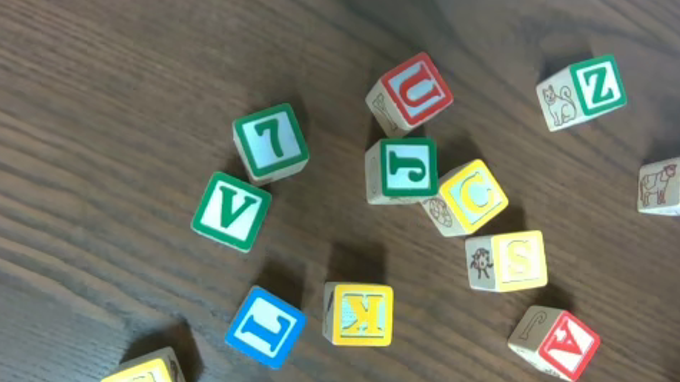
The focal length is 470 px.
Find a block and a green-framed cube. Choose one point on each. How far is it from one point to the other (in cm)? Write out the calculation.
Block: at (410, 96), depth ≈ 23.6 cm
Green-framed cube: at (269, 142), depth ≈ 22.4 cm
Difference in the image plane ≈ 7.5 cm
Depth difference = 23.6 − 22.4 = 1.2 cm
Straight-line distance = √(difference in the image plane² + depth difference²) = √(7.5² + 1.2²) = 7.6 cm
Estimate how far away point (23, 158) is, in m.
0.234
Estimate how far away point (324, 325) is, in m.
0.247
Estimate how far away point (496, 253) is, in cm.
24.3
